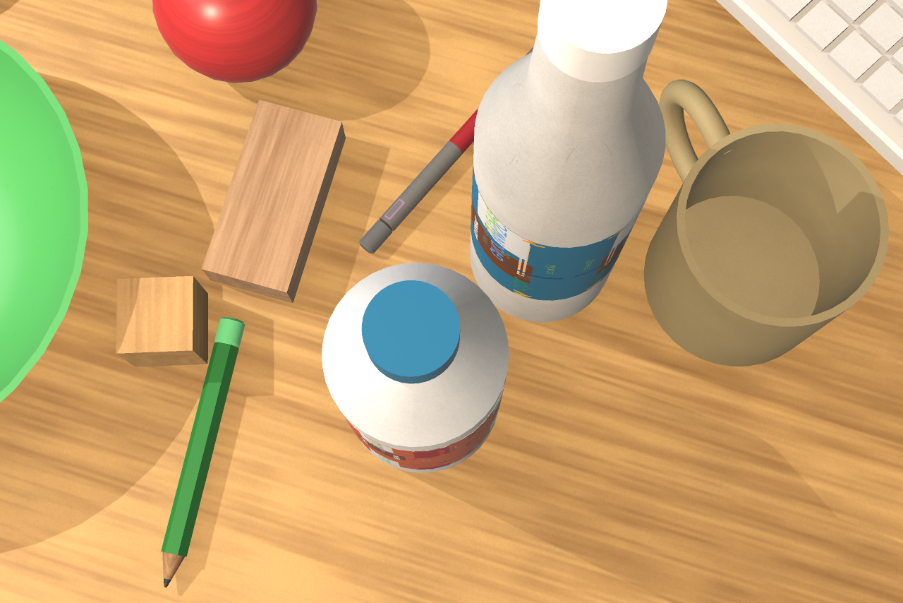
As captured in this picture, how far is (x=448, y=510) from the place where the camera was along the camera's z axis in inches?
19.39

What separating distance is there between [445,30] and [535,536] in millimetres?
223

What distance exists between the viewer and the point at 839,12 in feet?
1.724

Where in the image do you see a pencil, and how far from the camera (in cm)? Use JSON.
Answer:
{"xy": [201, 445], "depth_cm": 48.9}

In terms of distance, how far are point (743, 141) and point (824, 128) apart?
0.097m

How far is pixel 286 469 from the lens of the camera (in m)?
0.497

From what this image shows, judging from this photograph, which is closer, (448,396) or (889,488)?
(448,396)

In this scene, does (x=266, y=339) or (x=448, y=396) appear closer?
(x=448, y=396)

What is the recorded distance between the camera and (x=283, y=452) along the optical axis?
49.8cm

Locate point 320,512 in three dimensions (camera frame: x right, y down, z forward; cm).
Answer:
(-5.3, 8.5, 49.3)

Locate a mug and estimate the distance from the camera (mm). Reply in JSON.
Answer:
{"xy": [759, 235], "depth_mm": 514}

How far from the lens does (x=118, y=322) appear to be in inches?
18.90

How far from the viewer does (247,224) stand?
0.500 metres

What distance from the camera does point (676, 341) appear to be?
0.505m

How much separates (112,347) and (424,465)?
14.4cm

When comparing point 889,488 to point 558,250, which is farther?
point 889,488

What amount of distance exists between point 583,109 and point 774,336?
0.528 feet

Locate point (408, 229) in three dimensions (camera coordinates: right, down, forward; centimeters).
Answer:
(-1.8, -3.0, 51.9)

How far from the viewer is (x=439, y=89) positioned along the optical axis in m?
0.534
